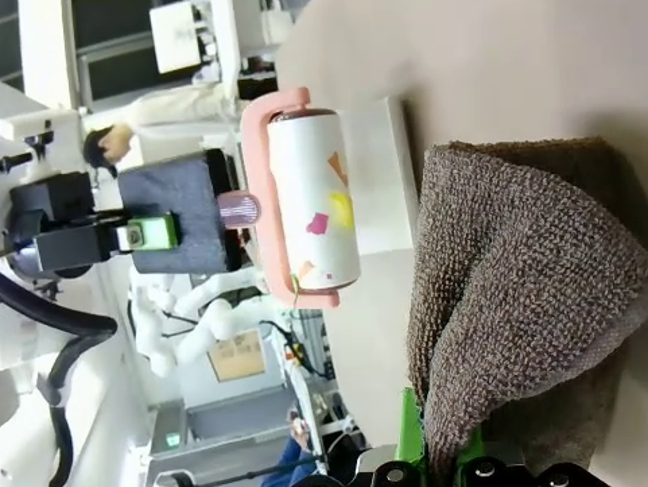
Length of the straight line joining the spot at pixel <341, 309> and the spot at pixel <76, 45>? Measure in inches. They're about 244.1 in apart.
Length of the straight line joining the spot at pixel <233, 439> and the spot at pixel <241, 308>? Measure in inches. They're about 138.6 in apart.
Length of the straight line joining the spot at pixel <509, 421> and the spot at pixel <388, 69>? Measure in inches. They're about 10.6 in apart.
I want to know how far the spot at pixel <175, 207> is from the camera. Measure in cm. It's roughly 30.5 cm from the lens.
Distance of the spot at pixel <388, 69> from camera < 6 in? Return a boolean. False
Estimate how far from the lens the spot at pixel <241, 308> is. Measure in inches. Close to 83.2 in.
